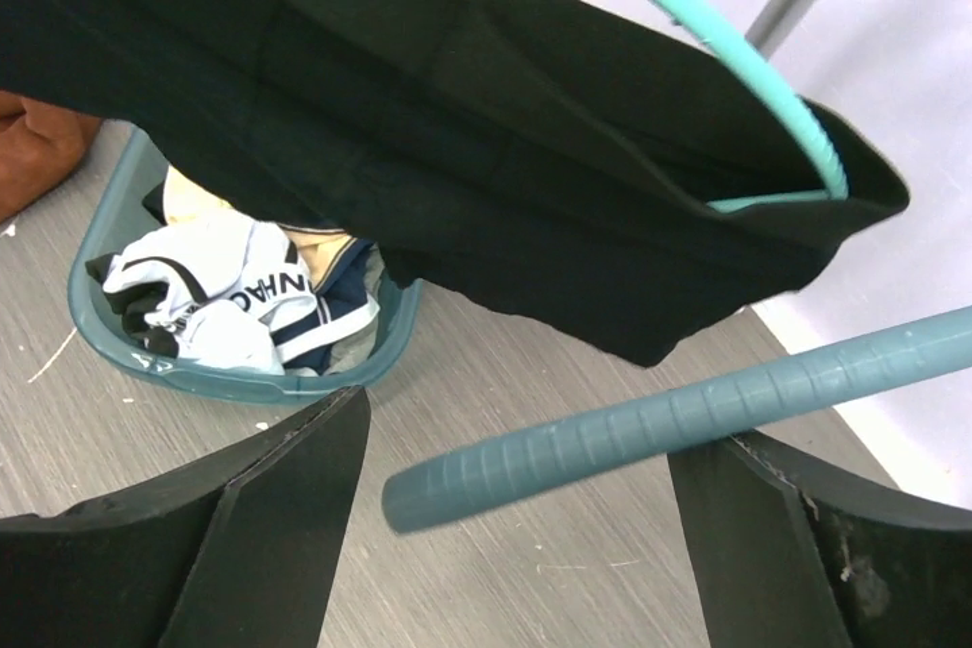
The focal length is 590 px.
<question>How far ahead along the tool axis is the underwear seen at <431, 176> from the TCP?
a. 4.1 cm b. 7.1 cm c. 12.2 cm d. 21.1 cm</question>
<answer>c</answer>
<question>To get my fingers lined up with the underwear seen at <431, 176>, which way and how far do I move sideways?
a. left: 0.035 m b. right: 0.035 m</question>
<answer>a</answer>
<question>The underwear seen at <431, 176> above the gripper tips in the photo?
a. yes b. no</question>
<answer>a</answer>
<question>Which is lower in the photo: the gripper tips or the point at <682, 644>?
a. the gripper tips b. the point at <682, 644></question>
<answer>b</answer>
